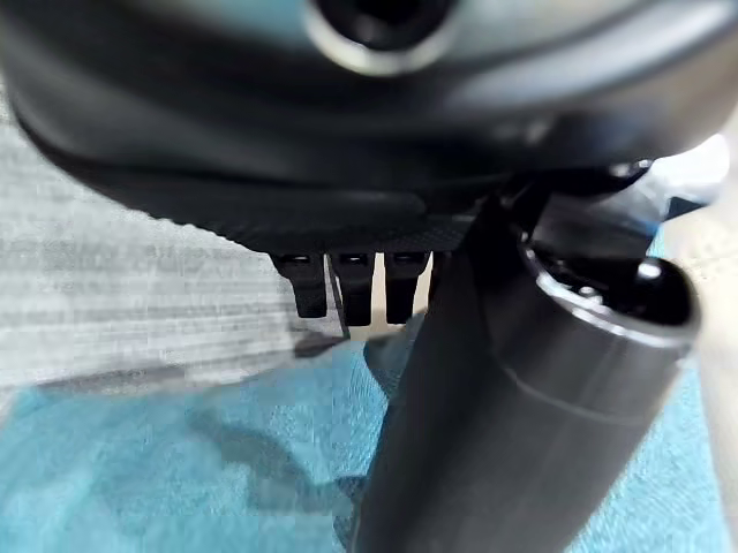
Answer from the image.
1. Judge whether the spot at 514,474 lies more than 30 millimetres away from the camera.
yes
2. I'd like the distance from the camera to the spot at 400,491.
approximately 81 millimetres
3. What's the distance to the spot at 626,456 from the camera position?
approximately 62 millimetres
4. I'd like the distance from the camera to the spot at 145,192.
approximately 63 millimetres
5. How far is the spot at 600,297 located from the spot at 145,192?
approximately 83 millimetres
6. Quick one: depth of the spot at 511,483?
approximately 64 millimetres
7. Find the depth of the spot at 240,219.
approximately 73 millimetres
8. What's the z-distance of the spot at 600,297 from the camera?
approximately 62 millimetres
